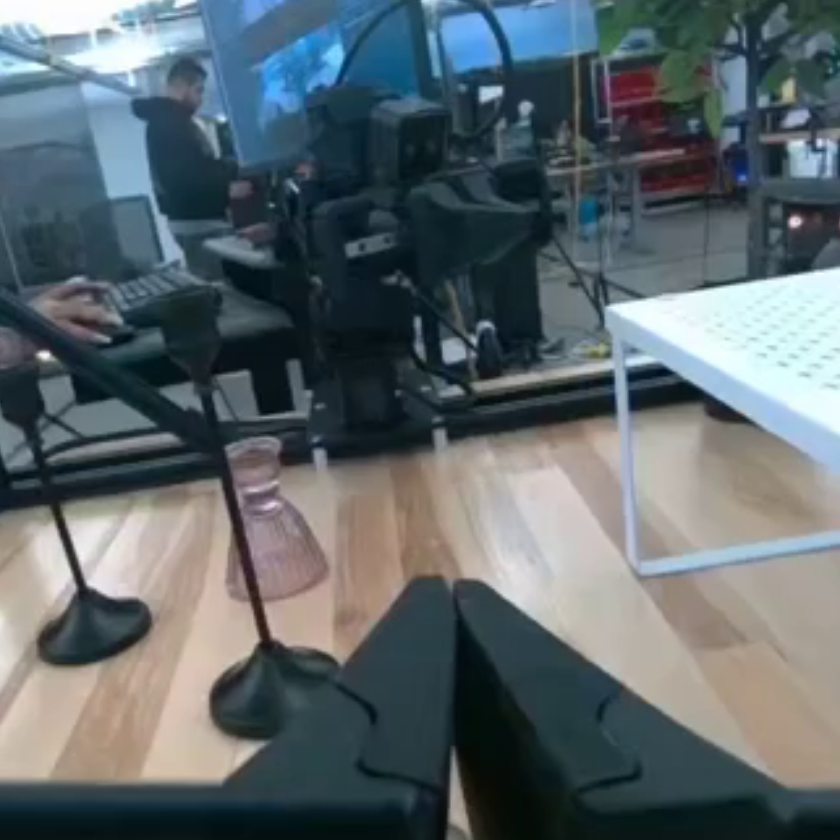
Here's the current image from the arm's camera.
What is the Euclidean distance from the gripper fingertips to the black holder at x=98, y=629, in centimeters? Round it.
44 centimetres
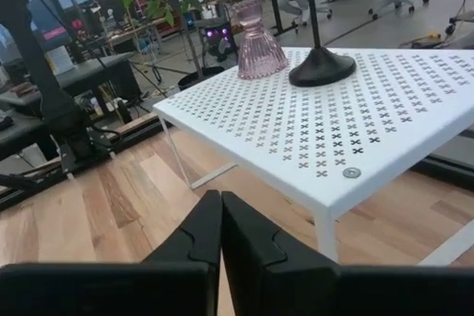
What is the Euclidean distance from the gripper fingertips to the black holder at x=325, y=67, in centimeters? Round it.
26 centimetres
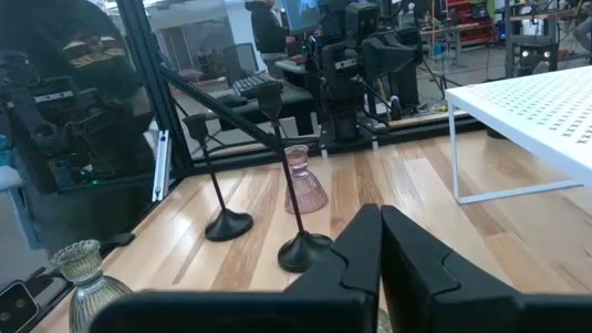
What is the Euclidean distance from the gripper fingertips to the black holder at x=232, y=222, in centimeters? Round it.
44 centimetres
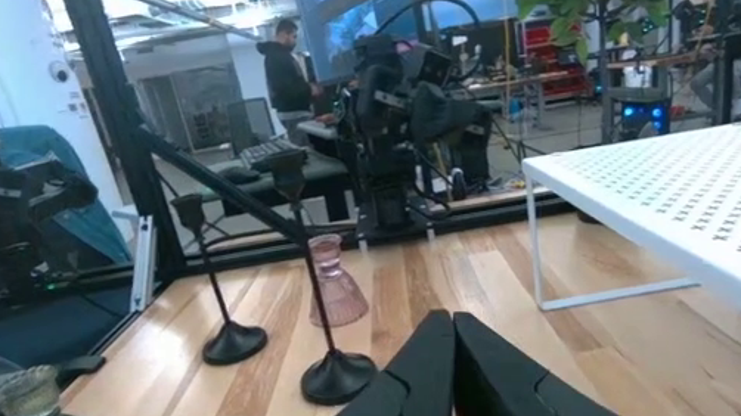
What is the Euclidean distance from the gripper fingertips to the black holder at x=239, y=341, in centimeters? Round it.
45 centimetres
